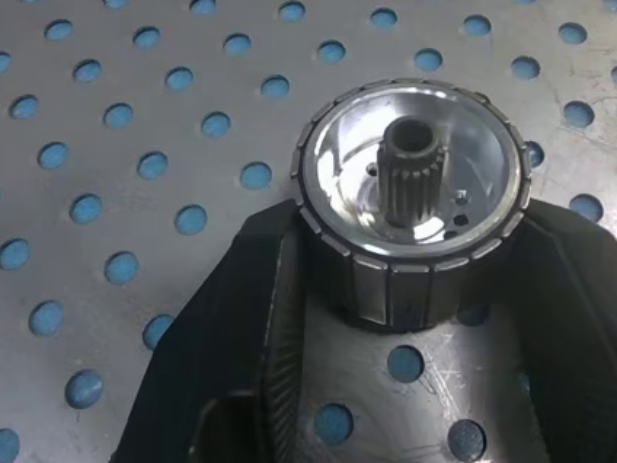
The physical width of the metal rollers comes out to 3.8 cm.
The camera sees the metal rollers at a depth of 9.1 cm.
